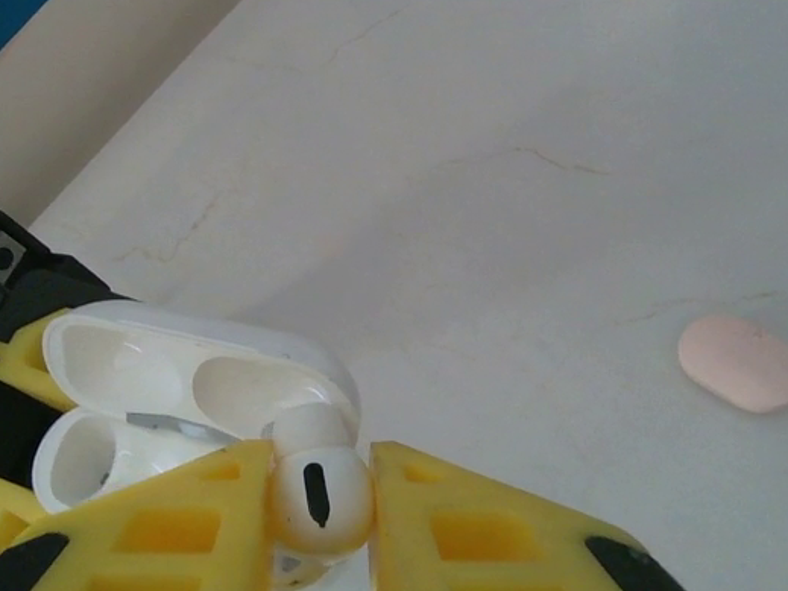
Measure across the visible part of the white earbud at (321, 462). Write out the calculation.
Physical size: about 2.2 cm
Endpoints: (321, 404), (321, 556)
Size in pixels = 556 - 404 = 152 px
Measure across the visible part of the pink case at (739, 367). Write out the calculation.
Physical size: about 4.4 cm
Endpoints: (721, 399), (763, 329)
Size in pixels = sqrt((763 - 721)^2 + (399 - 329)^2) = 82 px
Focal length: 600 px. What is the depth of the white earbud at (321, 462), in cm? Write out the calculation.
Distance = focal length * physical size / size in pixels = 600 * 2.2 / 152 = 8.7 cm
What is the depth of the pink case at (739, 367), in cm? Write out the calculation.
Distance = focal length * physical size / size in pixels = 600 * 4.4 / 82 = 32.2 cm
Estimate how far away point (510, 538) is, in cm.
6.9
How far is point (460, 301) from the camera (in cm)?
42.4
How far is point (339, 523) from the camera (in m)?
0.078
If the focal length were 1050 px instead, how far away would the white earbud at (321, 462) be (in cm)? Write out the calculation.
Distance = focal length * physical size / size in pixels = 1050 * 2.2 / 152 = 15.2 cm
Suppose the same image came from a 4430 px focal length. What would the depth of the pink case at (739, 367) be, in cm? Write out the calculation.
Distance = focal length * physical size / size in pixels = 4430 * 4.4 / 82 = 237.7 cm
